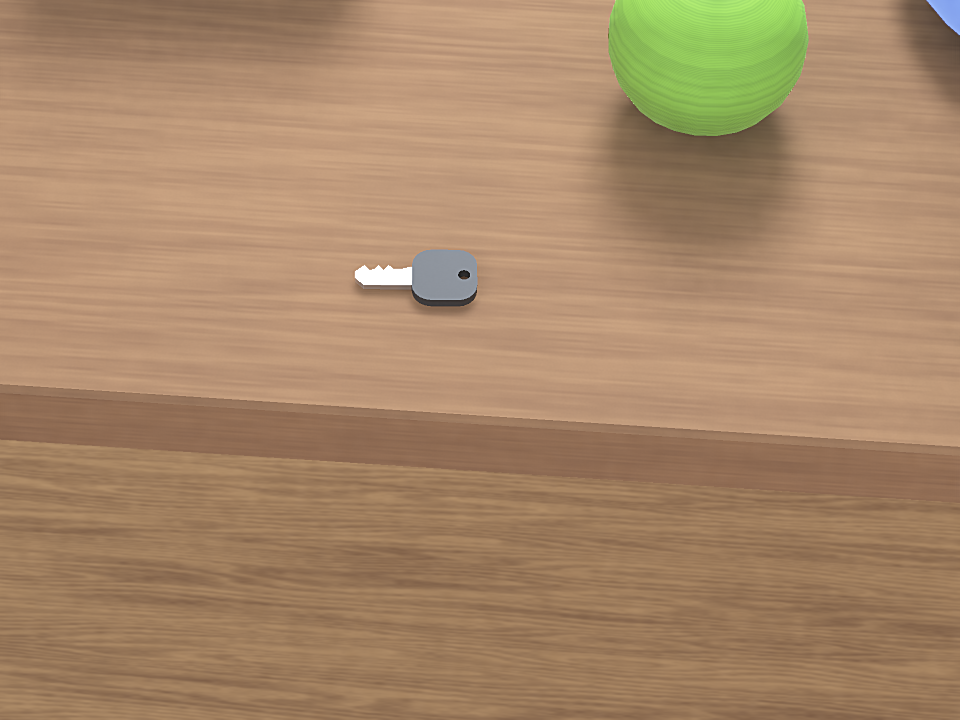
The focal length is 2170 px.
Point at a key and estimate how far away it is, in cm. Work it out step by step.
Position in the image: (429, 278)
Endpoints: (355, 278), (476, 278)
Size in the image = 476 - 355 = 121 px
Actual size ~ 4.0 cm
Depth = focal length * actual size / size in the image = 2170 * 4.0 / 121 = 71.7 cm
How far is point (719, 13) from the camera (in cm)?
70.9
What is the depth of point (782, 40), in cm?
71.7
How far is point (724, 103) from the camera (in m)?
0.72
